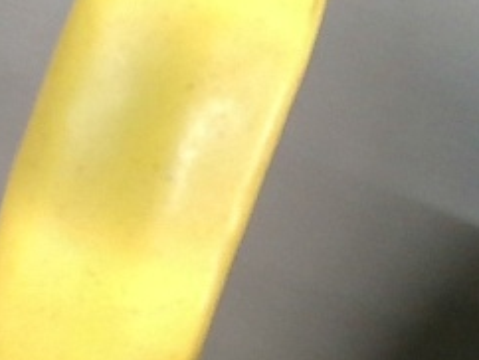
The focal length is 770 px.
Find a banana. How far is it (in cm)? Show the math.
Pixel: (183, 54)
Edge pixels: (11, 179), (243, 233)
Apparent size = √((243 − 11)² + (233 − 179)²) = 238 px
Real size ≈ 3.4 cm
Distance from the camera = focal length × real size / apparent size = 770 × 3.4 / 238 = 11.0 cm
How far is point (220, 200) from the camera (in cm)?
10.6
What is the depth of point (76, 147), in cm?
10.5
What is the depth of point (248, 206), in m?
0.110
